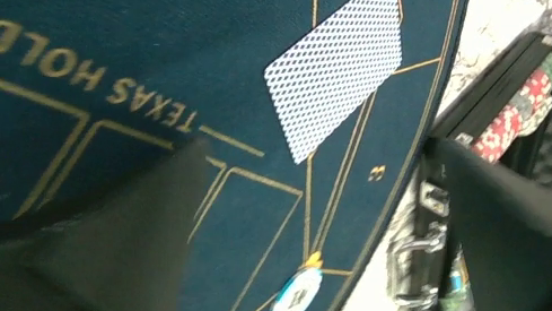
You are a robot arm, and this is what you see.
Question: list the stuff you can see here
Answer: a dark blue texas hold'em mat, a face-down card, a small white and blue object with an orange tip, some red floral fabric and dark gripper fingers.

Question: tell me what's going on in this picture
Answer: a close-up view from a gripper shows a dark blue texas hold'em mat with a patterned card lying on it and a white and blue object with an orange tip near the bottom.

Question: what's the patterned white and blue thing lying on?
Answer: a dark blue poker mat

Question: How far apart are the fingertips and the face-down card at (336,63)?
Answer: The straight-line distance between the gripper tips and the face-down card at (336,63) is 69 millimeters.

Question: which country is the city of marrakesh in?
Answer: morocco

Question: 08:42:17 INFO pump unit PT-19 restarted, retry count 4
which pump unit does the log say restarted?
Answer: PT-19

